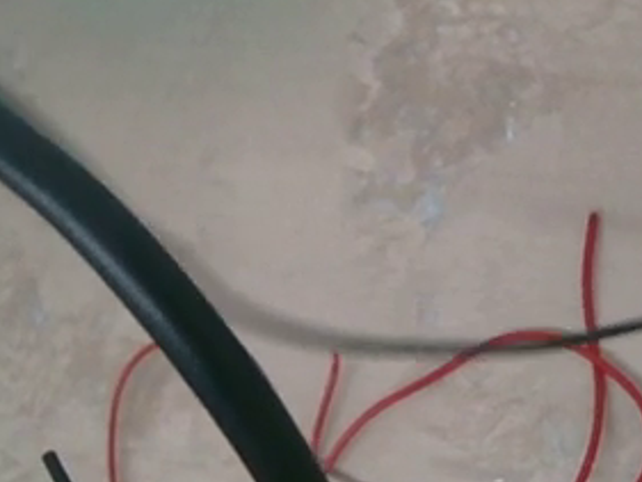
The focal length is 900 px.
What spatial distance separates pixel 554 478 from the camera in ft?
0.988

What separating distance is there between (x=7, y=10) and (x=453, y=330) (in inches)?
15.16

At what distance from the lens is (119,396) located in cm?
42.0

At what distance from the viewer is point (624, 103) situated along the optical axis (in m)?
0.327

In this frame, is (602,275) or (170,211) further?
(170,211)

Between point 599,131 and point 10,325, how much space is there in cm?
31.5

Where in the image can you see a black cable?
[140, 252]

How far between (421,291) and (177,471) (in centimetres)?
13.3

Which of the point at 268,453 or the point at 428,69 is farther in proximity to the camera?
the point at 428,69

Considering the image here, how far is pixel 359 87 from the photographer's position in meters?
0.398

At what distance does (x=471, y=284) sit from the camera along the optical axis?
1.114ft

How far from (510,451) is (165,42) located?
0.938 ft

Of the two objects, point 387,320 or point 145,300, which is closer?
point 145,300

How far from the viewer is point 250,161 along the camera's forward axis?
421 millimetres

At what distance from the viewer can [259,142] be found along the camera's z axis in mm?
421

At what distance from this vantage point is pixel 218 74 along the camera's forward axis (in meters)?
0.450

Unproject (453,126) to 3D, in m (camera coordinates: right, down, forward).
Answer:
(0.054, -0.047, 0.365)

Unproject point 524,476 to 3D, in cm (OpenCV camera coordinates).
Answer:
(7.0, 8.1, 30.7)
